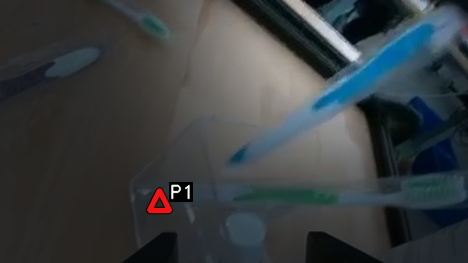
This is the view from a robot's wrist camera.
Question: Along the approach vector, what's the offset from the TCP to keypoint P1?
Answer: ~0.174 m

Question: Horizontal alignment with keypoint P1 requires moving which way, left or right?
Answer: left

